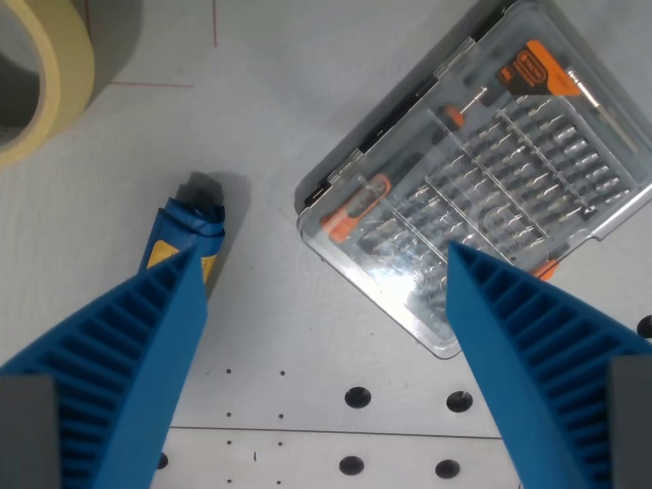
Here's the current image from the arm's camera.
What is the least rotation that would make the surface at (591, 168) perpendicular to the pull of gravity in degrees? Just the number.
3

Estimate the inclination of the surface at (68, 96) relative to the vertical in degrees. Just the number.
0

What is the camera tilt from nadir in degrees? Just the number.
25

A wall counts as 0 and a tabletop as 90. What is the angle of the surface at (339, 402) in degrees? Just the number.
90

